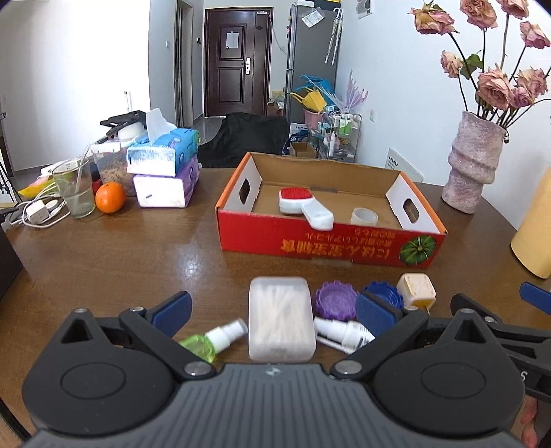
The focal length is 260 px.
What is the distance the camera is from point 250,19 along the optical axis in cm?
324.0

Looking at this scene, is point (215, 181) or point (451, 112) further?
point (451, 112)

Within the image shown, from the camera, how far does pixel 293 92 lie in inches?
95.78

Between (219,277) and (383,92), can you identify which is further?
(383,92)

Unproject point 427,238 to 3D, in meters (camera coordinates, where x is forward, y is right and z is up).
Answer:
(0.313, 0.214, -0.013)

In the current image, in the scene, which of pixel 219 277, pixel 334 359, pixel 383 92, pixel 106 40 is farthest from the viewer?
pixel 106 40

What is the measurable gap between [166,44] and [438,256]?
3260 mm

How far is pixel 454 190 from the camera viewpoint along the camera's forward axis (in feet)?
1.680

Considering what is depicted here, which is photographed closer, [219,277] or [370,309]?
[370,309]

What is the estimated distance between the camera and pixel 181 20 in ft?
8.521

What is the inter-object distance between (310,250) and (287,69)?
112.08 inches

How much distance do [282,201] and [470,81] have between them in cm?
95.8

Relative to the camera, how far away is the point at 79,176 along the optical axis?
37.9 centimetres

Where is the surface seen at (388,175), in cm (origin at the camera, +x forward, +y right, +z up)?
(49.3, 23.8, 11.4)

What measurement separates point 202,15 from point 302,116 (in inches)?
111.65

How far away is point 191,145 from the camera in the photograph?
1.516ft

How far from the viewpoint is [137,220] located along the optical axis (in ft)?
1.363

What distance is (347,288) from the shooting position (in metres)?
0.292

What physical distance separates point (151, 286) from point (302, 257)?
0.208 metres

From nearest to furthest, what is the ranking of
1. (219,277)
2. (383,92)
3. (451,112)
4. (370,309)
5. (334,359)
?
(370,309) → (334,359) → (219,277) → (451,112) → (383,92)

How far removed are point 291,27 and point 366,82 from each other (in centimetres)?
124.3

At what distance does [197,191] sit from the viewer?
0.505m

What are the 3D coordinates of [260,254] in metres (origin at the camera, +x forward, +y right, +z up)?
(0.362, -0.019, -0.035)
